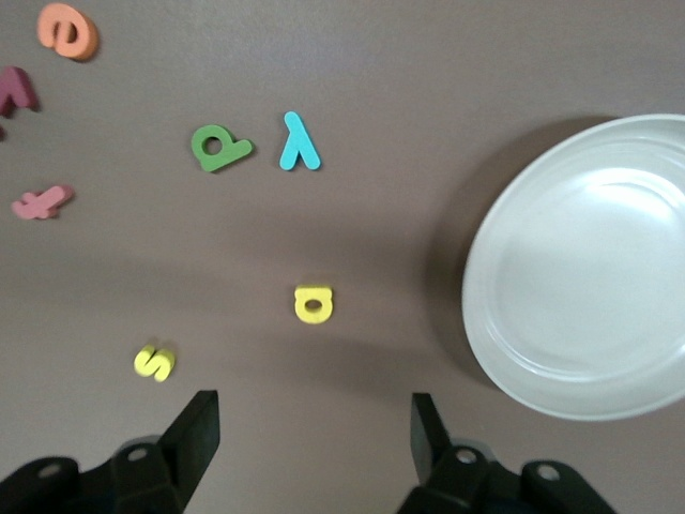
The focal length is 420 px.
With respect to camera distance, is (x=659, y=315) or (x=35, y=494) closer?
(x=35, y=494)

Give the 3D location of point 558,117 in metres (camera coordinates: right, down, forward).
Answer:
(0.128, -0.085, 0.246)

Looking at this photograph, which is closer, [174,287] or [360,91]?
[360,91]

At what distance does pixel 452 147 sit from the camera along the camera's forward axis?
0.250 meters

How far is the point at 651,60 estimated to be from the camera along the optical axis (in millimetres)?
239

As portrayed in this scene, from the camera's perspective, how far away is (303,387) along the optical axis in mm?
299

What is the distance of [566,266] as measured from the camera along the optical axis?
0.886 feet

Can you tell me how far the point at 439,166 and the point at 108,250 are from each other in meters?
0.216

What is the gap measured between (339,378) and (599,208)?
0.675 ft

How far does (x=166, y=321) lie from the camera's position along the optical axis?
11.04 inches

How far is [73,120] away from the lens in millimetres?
240

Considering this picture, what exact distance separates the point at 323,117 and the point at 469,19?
97mm

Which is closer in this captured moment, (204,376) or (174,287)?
(174,287)

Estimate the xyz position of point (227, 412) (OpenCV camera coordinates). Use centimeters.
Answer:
(-8.7, 11.4, 30.4)

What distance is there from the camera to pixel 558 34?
9.19 inches

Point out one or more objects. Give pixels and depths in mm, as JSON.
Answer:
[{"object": "beige plate", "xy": [582, 268], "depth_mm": 271}]

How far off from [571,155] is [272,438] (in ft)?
0.920

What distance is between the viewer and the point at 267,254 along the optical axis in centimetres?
26.8
